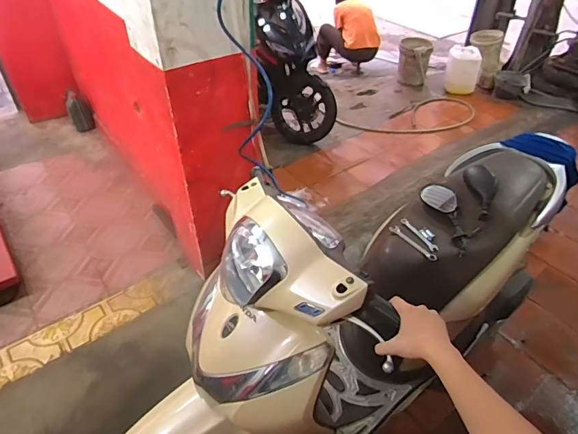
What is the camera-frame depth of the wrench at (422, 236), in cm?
127.1
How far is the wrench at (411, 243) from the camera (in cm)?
124.6
